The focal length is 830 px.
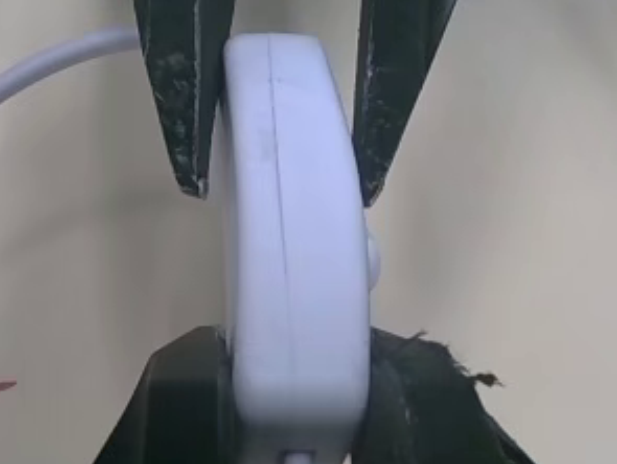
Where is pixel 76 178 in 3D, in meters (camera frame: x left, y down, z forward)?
(0.056, -0.013, 0.195)

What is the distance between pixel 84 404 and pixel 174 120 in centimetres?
8.0

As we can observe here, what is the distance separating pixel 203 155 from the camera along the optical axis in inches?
4.08

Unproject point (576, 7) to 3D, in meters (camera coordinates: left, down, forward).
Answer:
(-0.074, -0.063, 0.243)

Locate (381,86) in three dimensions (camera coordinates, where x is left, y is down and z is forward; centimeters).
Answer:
(-0.9, -1.8, 10.5)

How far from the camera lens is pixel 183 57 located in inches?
3.98

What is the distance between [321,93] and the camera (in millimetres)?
96

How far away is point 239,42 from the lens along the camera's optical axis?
10.0 cm

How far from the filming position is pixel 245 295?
8.1 centimetres

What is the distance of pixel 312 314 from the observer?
0.261ft

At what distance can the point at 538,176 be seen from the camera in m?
0.202

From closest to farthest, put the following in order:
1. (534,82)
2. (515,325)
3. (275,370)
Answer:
(275,370) → (515,325) → (534,82)

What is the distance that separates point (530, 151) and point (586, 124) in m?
0.018

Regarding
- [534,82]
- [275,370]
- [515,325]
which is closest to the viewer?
[275,370]

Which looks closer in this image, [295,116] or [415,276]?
[295,116]

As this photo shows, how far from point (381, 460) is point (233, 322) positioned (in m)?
0.019

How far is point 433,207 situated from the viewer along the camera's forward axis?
194 mm

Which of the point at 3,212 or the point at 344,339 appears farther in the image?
the point at 3,212

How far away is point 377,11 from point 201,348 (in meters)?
0.050

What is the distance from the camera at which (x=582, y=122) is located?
8.44 inches

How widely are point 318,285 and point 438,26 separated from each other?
4.4 centimetres

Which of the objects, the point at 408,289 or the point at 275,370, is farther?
the point at 408,289
